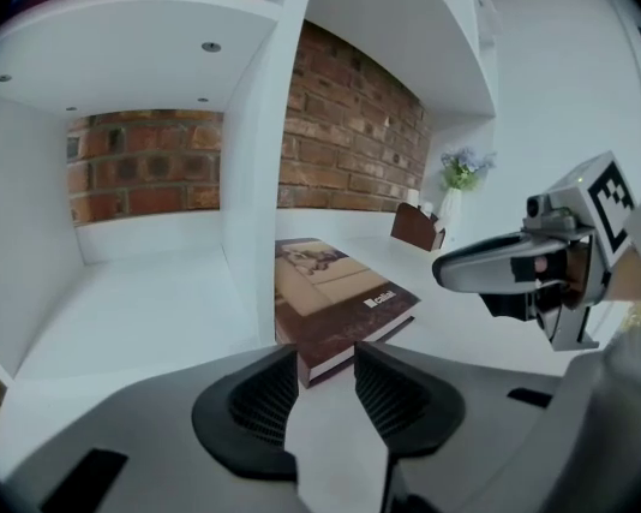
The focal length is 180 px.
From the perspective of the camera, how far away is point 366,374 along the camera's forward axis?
3.29 inches

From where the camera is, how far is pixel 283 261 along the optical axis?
249mm

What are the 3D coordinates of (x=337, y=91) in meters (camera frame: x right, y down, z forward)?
(0.042, -0.430, 0.376)

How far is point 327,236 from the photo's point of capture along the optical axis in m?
0.449

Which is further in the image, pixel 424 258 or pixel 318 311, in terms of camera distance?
pixel 424 258

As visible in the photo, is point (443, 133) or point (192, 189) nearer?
point (192, 189)

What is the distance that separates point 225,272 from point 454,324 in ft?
1.070

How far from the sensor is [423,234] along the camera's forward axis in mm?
505

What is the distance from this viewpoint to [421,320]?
20.7 cm

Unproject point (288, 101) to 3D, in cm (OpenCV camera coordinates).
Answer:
(-7.4, -34.8, 33.2)

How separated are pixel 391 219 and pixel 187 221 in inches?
22.30

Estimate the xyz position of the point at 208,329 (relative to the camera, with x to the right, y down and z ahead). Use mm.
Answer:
(-109, 71, 153)

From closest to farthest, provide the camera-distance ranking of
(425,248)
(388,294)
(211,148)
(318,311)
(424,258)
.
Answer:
(318,311), (388,294), (211,148), (424,258), (425,248)

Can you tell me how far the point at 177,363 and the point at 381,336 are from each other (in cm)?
19.0

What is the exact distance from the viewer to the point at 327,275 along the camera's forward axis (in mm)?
226

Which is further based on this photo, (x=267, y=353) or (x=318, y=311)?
(x=318, y=311)

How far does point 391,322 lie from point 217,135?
428 mm

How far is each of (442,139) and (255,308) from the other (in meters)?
0.801

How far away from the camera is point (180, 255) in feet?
0.843

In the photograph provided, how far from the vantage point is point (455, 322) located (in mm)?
205

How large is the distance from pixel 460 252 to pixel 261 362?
0.152m

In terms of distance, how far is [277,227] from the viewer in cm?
36.9

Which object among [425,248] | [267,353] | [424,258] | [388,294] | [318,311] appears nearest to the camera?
[267,353]
